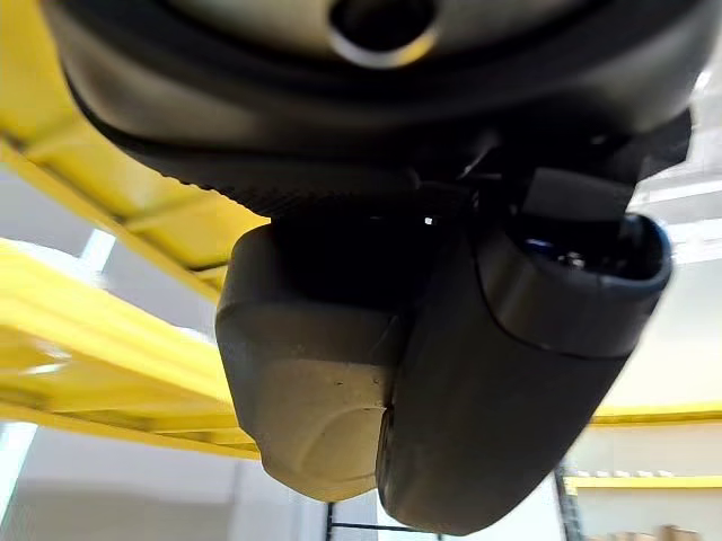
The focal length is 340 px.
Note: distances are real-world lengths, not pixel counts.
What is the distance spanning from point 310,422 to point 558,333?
0.084 m

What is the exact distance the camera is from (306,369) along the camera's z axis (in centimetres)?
10.0

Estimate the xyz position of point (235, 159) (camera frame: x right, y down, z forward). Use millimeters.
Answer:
(-27, -24, 65)

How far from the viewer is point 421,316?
0.083 m

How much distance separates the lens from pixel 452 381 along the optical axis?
0.255ft

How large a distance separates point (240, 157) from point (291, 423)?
8.7 cm

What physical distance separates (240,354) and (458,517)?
0.081m

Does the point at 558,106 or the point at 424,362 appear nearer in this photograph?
the point at 558,106

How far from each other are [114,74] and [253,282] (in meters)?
0.052

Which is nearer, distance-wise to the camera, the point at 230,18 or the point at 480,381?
the point at 230,18

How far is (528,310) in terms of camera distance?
0.202 ft

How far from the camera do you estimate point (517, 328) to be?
0.064m

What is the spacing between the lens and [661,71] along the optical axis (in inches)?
1.99

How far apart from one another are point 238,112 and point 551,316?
64mm

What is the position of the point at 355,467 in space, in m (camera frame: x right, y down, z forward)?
(-0.008, 0.068, 0.127)

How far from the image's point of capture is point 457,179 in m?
0.064

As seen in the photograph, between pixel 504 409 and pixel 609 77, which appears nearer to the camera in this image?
pixel 609 77

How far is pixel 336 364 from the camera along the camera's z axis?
0.319ft

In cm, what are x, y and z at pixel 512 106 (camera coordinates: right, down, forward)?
(2.2, -2.8, 5.5)

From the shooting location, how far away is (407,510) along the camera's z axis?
108 millimetres

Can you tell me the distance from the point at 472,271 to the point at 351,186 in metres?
0.029
